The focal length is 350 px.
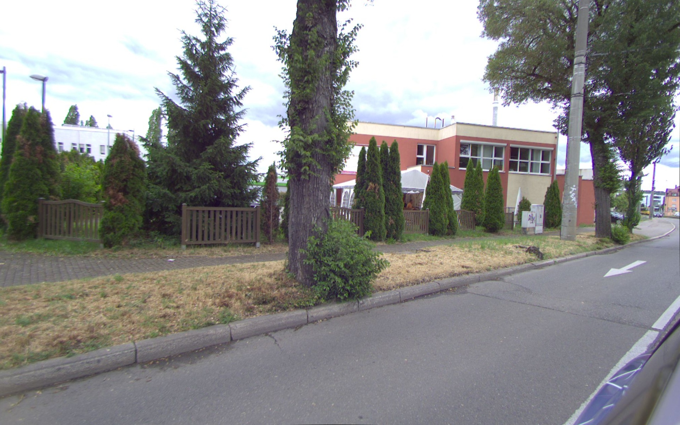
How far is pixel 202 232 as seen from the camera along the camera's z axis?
8.87 meters

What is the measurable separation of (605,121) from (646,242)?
6849 mm

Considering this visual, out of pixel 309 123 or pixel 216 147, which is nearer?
pixel 309 123

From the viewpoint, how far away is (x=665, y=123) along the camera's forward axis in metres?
20.0

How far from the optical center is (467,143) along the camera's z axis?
30.5 metres

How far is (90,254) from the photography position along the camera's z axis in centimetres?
774

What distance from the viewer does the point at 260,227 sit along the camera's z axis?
10.4 metres

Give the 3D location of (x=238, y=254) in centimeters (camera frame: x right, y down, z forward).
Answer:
(-242, 111, 879)

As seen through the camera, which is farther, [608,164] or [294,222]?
[608,164]

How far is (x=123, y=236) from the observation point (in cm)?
830

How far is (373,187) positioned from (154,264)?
7307 mm

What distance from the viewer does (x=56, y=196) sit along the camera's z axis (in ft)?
30.4

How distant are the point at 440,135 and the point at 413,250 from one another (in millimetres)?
18928

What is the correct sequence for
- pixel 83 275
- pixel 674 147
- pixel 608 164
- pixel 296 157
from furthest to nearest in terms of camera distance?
pixel 674 147 → pixel 608 164 → pixel 83 275 → pixel 296 157

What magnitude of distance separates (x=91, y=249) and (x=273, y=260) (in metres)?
4.41

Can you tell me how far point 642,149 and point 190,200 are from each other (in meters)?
24.8

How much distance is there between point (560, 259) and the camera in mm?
10637

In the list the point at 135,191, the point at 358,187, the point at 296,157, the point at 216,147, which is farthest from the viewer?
the point at 358,187

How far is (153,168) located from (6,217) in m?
3.50

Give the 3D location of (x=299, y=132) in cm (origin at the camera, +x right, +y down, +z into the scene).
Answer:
(-51, -103, 501)

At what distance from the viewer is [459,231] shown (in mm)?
15854

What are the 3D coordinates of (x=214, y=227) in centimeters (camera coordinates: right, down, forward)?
(-322, 49, 939)

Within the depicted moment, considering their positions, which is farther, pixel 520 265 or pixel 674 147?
pixel 674 147
